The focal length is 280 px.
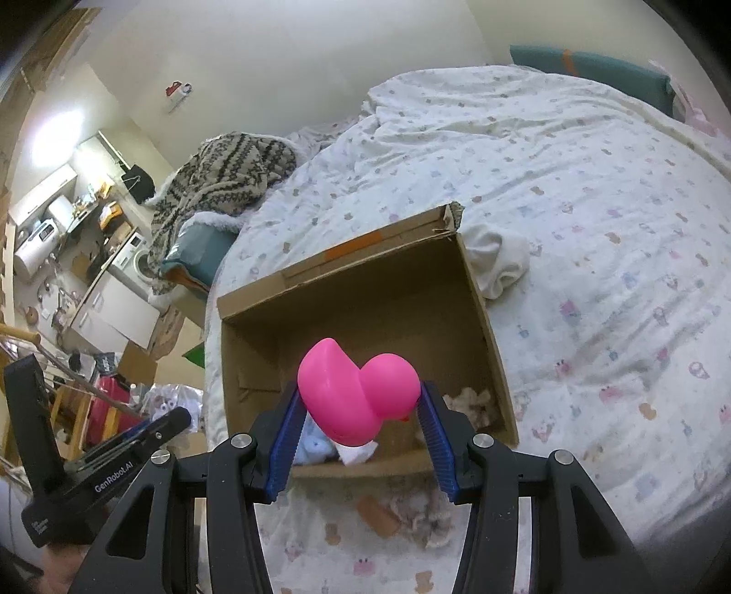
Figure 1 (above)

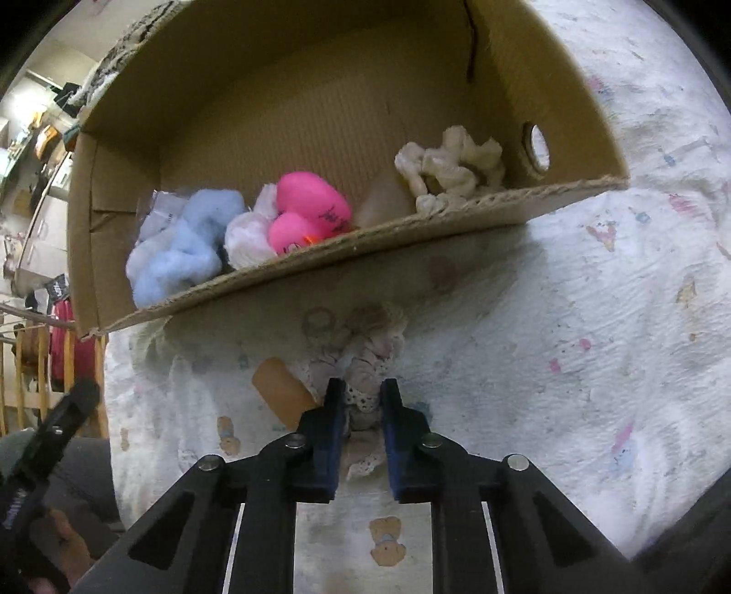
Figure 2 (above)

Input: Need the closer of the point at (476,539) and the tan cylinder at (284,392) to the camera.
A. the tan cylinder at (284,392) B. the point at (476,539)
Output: B.
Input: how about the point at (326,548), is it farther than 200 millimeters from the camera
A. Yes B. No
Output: B.
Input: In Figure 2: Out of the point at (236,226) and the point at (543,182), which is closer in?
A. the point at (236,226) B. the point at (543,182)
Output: B.
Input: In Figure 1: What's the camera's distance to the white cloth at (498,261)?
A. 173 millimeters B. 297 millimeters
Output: B.
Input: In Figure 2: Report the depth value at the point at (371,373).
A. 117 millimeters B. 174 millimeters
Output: A.
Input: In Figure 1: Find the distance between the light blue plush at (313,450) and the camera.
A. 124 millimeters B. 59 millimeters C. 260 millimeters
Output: C.
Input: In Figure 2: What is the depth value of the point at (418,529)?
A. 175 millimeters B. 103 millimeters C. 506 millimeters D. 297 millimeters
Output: B.
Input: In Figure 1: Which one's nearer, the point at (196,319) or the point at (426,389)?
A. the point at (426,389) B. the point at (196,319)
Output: A.
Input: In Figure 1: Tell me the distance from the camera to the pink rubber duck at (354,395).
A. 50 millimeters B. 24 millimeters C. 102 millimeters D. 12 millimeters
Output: C.
